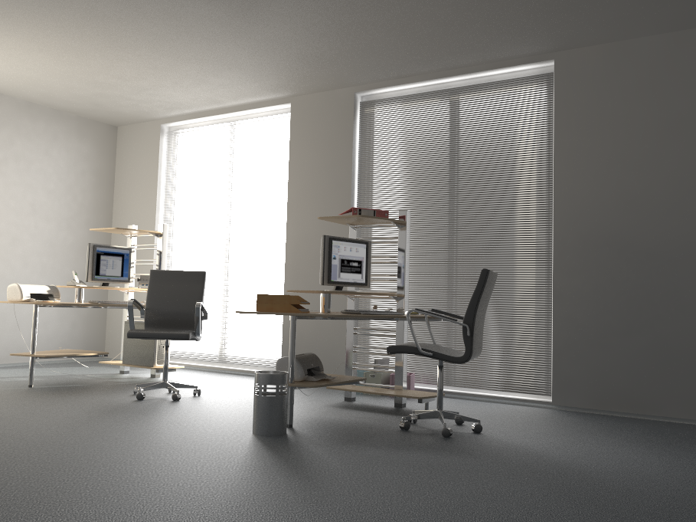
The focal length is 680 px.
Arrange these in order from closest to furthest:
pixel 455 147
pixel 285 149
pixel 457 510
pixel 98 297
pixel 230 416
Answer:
pixel 457 510 < pixel 230 416 < pixel 455 147 < pixel 285 149 < pixel 98 297

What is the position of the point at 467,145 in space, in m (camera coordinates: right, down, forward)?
(1.09, -1.06, 6.21)

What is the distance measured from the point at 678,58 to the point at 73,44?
501 centimetres

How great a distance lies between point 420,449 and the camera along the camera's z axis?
3.83 m

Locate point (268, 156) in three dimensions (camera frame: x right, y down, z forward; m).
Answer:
(-0.88, -1.15, 7.46)

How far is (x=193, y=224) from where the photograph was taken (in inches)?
316

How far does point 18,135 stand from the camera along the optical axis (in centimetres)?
760

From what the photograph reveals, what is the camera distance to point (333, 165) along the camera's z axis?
6904 mm

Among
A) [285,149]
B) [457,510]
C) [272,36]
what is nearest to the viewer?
[457,510]

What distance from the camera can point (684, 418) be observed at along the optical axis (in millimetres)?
5066

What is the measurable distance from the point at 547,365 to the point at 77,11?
4.71 m

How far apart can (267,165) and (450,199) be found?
92.2 inches

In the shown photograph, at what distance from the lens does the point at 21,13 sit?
5281mm

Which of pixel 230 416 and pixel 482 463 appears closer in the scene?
pixel 482 463

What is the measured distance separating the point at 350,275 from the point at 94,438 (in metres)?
2.20

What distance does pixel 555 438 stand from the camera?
4.28m

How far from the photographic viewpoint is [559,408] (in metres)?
5.53

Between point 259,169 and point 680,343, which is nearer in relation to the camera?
point 680,343

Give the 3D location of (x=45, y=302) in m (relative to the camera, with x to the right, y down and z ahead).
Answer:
(-2.67, 0.36, 5.99)

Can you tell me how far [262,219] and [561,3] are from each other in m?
3.96

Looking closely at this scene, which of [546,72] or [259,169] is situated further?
[259,169]

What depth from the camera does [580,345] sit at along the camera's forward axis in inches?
216

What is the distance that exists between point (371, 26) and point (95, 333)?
532 centimetres
